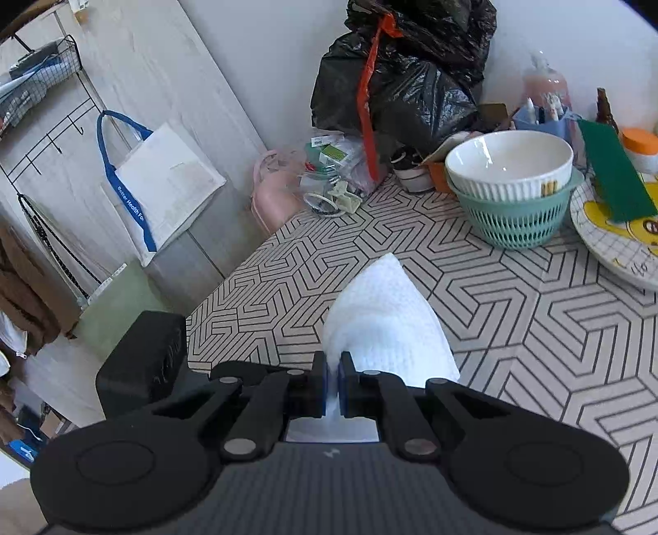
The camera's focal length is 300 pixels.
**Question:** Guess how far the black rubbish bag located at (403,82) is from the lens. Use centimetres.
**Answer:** 34.8 cm

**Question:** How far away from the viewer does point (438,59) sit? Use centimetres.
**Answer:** 32.1 cm

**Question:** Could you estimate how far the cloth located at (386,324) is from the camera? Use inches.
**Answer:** 5.4 in

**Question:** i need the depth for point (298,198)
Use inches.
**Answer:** 25.1 in

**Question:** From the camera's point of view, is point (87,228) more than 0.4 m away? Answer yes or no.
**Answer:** yes

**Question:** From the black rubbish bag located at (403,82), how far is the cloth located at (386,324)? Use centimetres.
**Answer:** 37.1 cm

